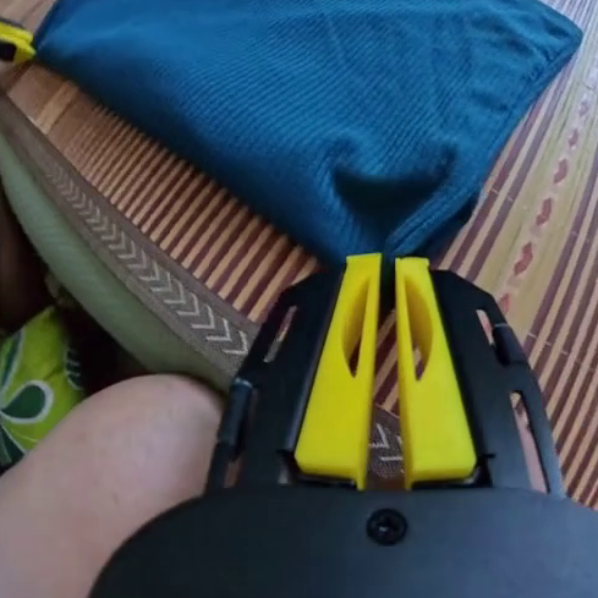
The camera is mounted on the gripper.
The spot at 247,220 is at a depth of 27.5 centimetres.
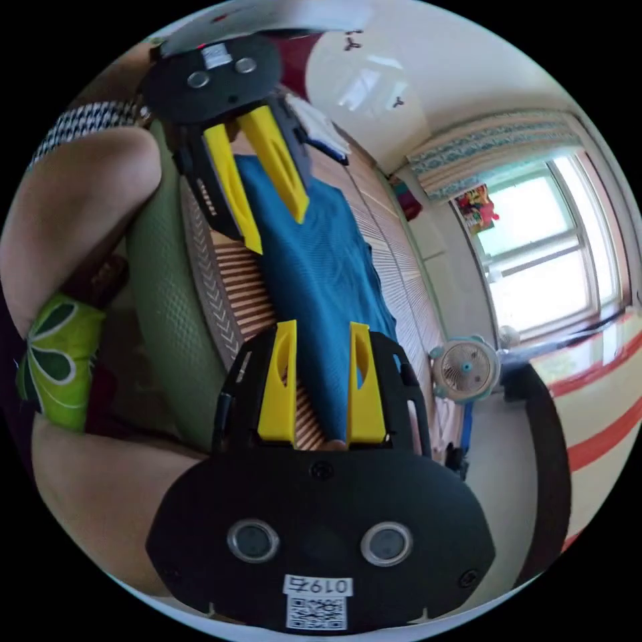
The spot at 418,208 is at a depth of 180.1 centimetres.
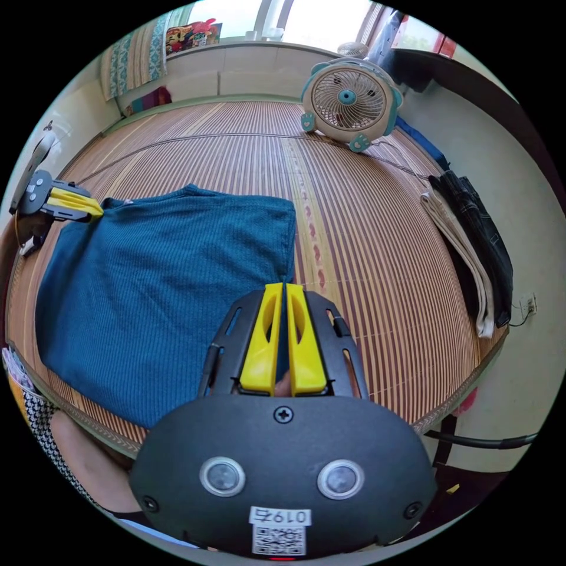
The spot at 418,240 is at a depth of 35.7 centimetres.
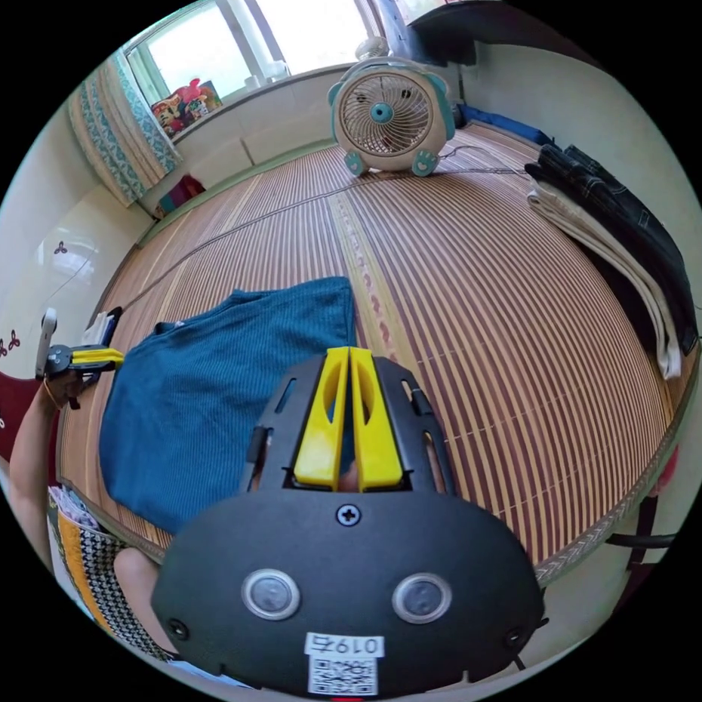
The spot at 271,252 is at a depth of 45.4 centimetres.
